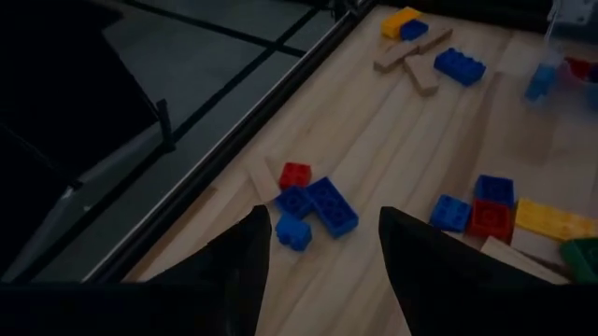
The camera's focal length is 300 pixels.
Is the green brick at (580, 248) over to the right of my hand? Answer: Yes.
If I jog the gripper right, will it be heading toward the yellow brick at (547, 220)? Answer: Yes.
fingertips past the green brick at (580, 248) after moving the gripper 30 centimeters forward? Answer: Yes.
